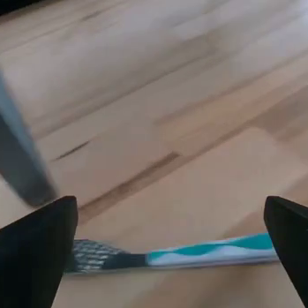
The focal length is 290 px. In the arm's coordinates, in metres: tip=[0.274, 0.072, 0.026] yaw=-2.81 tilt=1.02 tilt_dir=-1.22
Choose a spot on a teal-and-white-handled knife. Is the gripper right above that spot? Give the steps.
Teal-and-white-handled knife: at (216, 251)
Where the gripper would land: (170, 245)
Gap right in the picture: about 0.021 m
Gap up in the picture: about -0.005 m
Picture right, in the arm's axes = (cos(yaw), sin(yaw)) = (cos(-2.81), sin(-2.81)) = (-0.946, -0.326)
Picture up, in the arm's axes = (-sin(yaw), cos(yaw)) = (0.326, -0.946)
Move = gap right * picture right + gap up * picture up = 0.021 * (-0.946, -0.326) + (-0.005) * (0.326, -0.946) = (-0.021, -0.002) m
New position = tip + move = (0.274, 0.072) + (-0.021, -0.002) = (0.253, 0.070) m
Distance to move = sqrt((-0.021)^2 + (-0.002)^2) = 0.021 m
Lined up (within 0.02 m)? 0.021 >= 0.02, so no
